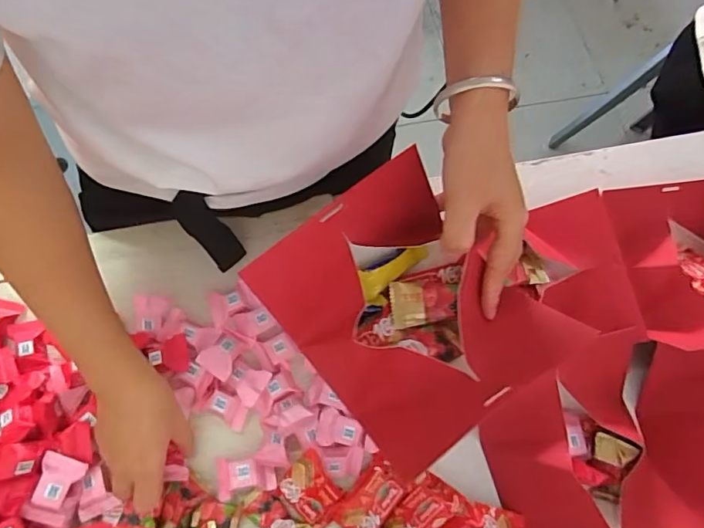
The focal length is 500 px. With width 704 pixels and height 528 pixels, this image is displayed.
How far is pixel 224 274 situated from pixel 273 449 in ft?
0.569

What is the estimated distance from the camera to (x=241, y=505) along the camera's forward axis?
1.477 ft

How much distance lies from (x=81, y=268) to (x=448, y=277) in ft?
0.901

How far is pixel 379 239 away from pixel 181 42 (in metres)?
0.198

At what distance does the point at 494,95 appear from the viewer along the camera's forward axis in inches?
13.33

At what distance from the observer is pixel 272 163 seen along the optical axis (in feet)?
1.188

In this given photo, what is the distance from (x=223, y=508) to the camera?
1.442 feet

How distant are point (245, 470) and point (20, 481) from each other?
0.183 meters

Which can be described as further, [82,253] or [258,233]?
[258,233]

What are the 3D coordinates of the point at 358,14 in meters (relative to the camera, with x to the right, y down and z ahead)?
(0.003, -0.130, 0.258)

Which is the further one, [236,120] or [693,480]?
[693,480]

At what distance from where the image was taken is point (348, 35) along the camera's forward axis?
0.270 m

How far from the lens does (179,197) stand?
40.3cm

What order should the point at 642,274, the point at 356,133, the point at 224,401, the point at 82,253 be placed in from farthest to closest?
1. the point at 642,274
2. the point at 224,401
3. the point at 356,133
4. the point at 82,253

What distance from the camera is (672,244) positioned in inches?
21.16

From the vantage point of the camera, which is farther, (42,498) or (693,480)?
(693,480)

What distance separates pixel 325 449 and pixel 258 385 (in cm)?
8.4

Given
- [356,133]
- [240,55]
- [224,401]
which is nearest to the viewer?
[240,55]

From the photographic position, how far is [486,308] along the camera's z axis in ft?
1.222

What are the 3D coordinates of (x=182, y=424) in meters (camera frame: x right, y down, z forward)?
(-0.149, 0.140, 0.433)

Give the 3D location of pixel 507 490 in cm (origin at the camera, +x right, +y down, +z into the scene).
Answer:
(14.5, 21.3, 48.9)

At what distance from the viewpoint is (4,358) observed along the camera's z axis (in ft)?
1.452

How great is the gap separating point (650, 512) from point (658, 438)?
0.074 m
